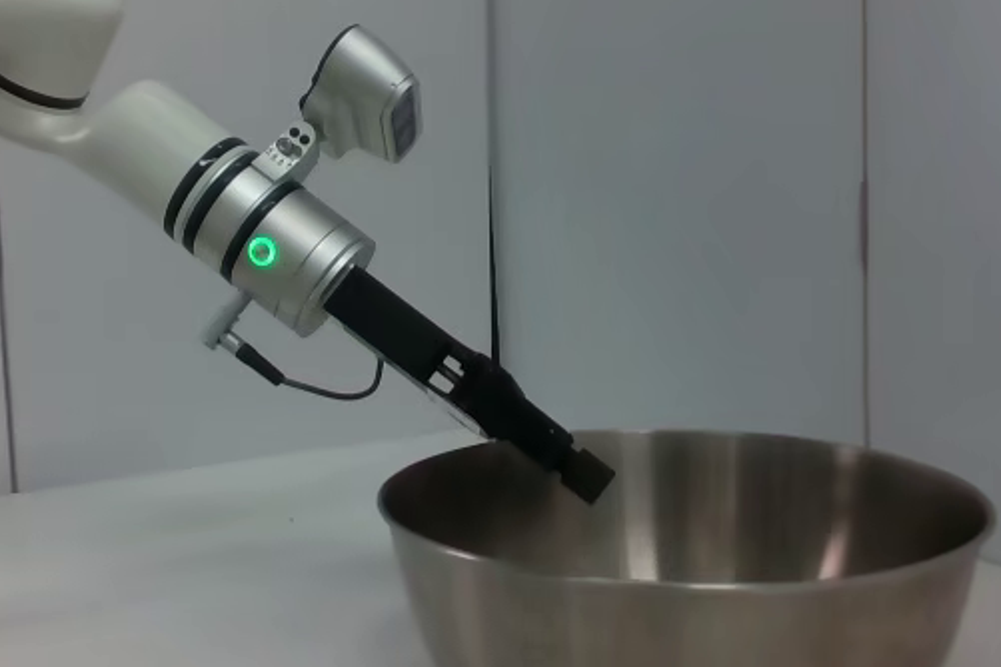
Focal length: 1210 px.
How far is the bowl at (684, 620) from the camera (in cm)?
40.0
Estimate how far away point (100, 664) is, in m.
0.552
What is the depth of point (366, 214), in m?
0.994
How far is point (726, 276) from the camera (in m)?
0.807
